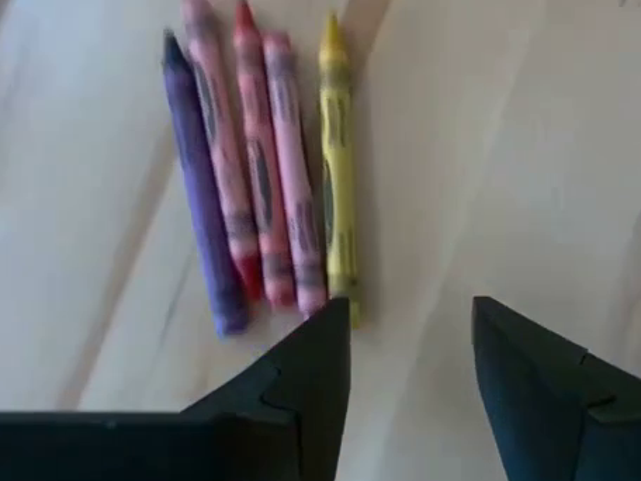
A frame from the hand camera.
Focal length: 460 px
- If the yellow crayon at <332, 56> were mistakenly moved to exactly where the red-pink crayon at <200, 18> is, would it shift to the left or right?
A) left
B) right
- A)
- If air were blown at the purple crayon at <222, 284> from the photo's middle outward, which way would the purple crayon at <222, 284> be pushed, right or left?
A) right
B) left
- B)
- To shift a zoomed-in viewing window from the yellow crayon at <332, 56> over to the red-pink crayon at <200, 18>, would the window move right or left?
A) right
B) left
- B)
